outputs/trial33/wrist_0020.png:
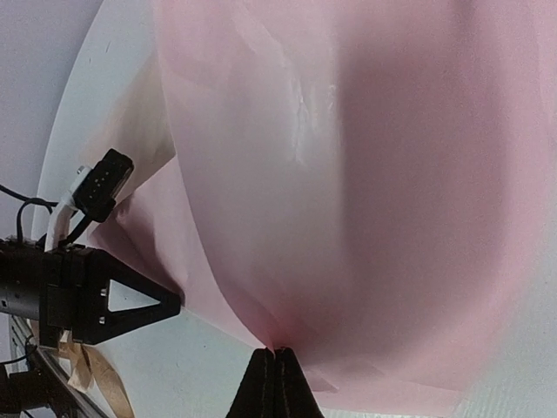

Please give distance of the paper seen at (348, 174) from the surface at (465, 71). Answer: Approximately 10.2 centimetres.
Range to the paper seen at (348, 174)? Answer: Approximately 17.8 centimetres.
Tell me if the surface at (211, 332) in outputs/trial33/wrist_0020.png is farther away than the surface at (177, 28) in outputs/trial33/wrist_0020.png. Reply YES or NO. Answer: NO.
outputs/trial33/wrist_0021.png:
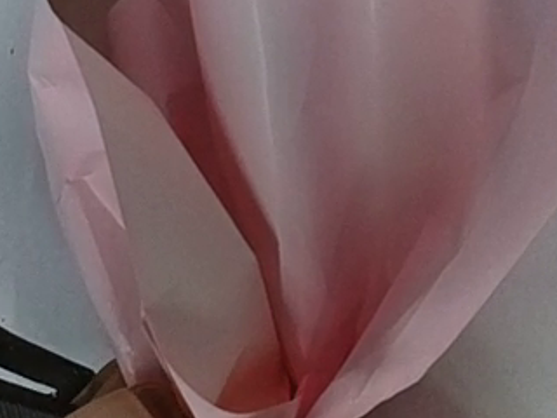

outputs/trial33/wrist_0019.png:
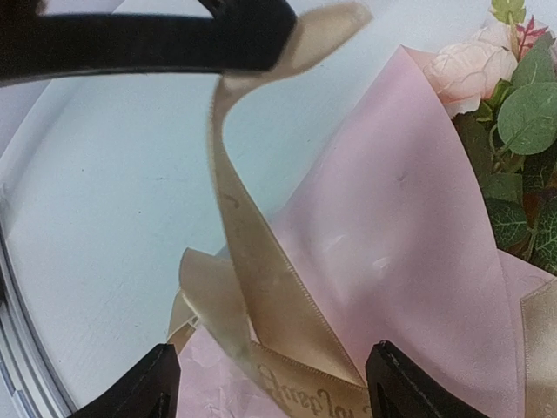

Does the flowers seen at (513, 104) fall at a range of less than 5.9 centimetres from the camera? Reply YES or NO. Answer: NO.
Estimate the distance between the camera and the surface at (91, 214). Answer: Approximately 23.7 centimetres.
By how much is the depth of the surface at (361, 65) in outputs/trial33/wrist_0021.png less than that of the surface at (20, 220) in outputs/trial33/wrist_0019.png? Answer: 16.0 centimetres.
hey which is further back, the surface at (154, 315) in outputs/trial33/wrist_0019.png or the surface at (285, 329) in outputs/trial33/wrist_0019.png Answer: The surface at (154, 315) in outputs/trial33/wrist_0019.png.
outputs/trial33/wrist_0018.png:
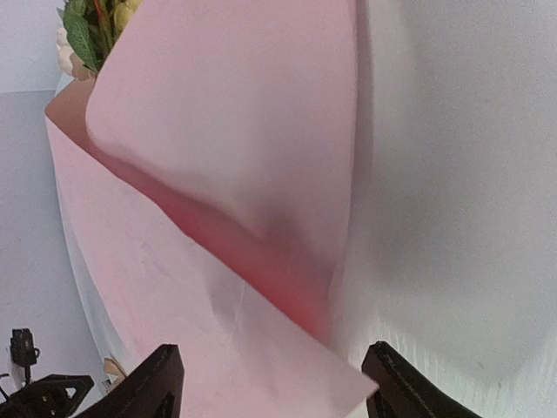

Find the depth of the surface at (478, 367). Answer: Approximately 8.1 centimetres.
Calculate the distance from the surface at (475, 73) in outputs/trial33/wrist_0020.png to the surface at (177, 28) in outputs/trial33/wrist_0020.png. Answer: Approximately 28.5 centimetres.
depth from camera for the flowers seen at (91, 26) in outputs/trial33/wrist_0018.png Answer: Approximately 12.4 centimetres.
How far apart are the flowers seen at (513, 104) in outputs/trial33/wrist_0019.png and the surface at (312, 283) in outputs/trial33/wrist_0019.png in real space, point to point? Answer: Approximately 13.3 centimetres.
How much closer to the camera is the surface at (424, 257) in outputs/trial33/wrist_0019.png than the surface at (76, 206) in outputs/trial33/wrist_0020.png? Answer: 7.1 centimetres.
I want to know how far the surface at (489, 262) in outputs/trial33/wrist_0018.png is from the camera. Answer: Approximately 7.7 centimetres.
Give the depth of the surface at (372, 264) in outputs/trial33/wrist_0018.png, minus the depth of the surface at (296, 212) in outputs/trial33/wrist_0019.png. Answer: -3.9 centimetres.
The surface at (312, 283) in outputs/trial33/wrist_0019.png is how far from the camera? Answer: Approximately 13.1 centimetres.
